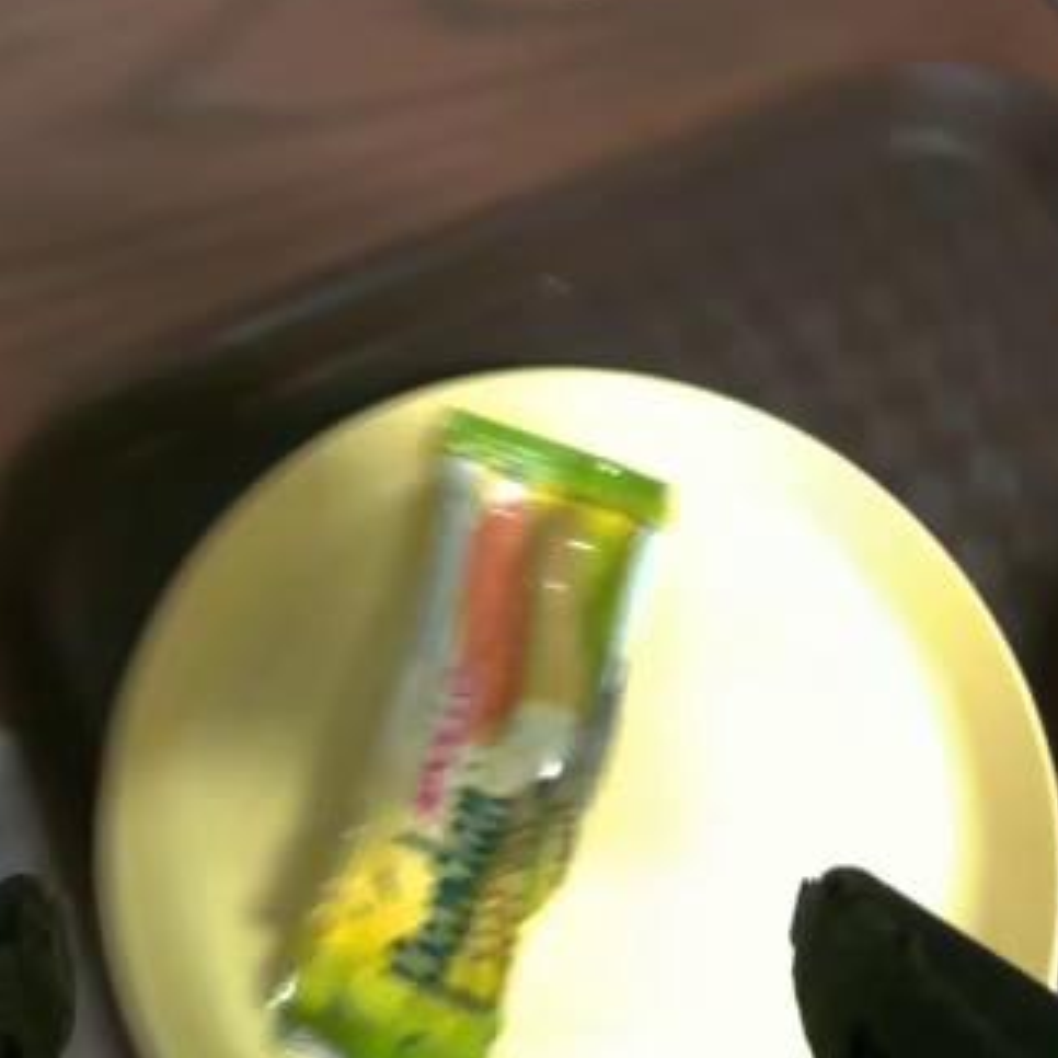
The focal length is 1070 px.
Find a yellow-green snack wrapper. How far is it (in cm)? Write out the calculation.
Pixel: (501, 714)
Edge pixels: (383, 736), (591, 797)
Apparent size = √((591 − 383)² + (797 − 736)²) = 217 px
Real size ≈ 4.6 cm
Distance from the camera = focal length × real size / apparent size = 1070 × 4.6 / 217 = 22.7 cm
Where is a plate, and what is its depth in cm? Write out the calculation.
Pixel: (829, 744)
Edge pixels: (110, 754), (1046, 754)
Apparent size = 1046 − 110 = 936 px
Real size ≈ 18.6 cm
Distance from the camera = focal length × real size / apparent size = 1070 × 18.6 / 936 = 21.3 cm
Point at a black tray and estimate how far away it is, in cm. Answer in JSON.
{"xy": [895, 264], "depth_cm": 27.6}
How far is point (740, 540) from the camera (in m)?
0.241
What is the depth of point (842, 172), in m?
0.285
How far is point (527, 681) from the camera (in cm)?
23.2
